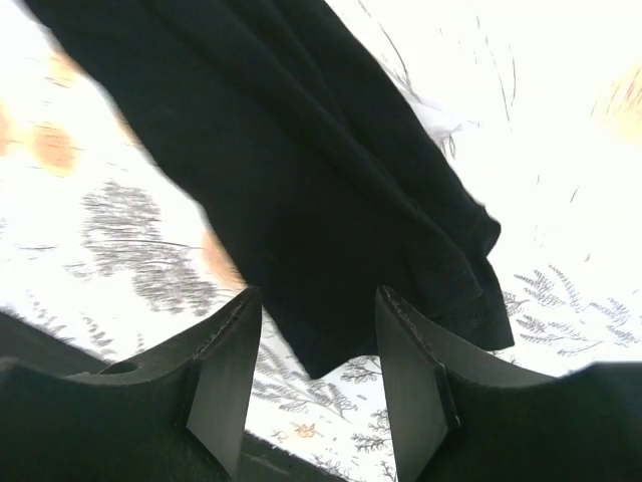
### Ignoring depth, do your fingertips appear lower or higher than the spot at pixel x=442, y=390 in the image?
higher

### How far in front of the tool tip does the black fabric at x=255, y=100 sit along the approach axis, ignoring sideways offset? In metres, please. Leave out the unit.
0.062

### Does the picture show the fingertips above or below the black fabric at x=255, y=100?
below

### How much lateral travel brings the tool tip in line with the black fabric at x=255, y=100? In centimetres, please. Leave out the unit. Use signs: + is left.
+2.5

